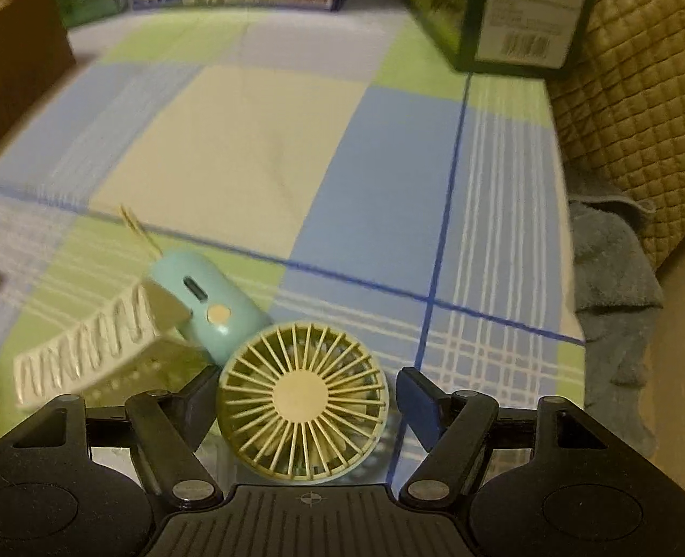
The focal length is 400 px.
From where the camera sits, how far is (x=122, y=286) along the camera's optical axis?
18.9 centimetres

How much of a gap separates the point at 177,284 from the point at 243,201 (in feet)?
0.251

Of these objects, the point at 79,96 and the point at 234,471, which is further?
the point at 79,96

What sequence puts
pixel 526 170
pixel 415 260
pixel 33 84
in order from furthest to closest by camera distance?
pixel 33 84
pixel 526 170
pixel 415 260

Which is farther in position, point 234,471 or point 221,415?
point 234,471

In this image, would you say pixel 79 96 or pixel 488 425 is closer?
pixel 488 425

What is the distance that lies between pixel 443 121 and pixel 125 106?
24.6 cm

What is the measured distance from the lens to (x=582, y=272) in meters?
0.412

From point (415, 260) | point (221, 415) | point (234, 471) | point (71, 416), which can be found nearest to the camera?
point (71, 416)

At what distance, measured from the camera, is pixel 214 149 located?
23.9cm

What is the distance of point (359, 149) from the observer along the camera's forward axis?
240 mm

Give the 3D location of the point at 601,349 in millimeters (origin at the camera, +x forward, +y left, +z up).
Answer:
(441, -344, -93)

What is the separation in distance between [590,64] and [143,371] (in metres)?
0.524

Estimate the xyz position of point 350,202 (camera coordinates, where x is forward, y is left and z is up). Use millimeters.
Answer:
(219, -5, 42)

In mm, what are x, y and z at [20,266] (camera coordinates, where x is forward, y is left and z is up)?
(192, 203, 7)

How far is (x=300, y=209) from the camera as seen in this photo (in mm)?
216

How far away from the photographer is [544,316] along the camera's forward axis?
0.188 meters

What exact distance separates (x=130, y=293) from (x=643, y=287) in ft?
1.808

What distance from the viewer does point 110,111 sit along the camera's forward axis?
26.3 cm

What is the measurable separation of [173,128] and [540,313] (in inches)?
10.26

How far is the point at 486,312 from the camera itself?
0.188 m

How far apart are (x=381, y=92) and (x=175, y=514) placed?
286 millimetres

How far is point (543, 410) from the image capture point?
8.0cm
